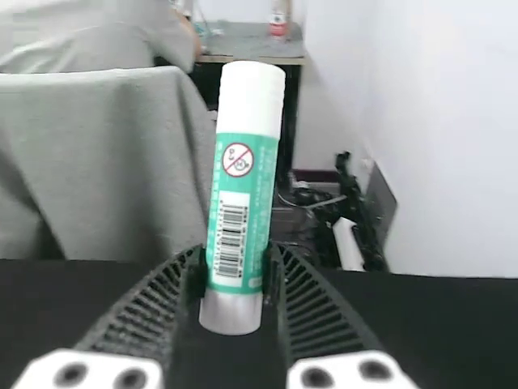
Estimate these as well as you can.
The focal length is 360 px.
Operator: In this image, is the white glue stick narrower than 2.1 inches? Return a boolean.
Robot: true
Operator: If you measured from the camera, would the white glue stick or the grey-draped chair be closer?
Robot: white glue stick
Operator: What is the real-world size of the white glue stick at its longest in inches? Number only.
Robot: 3.8
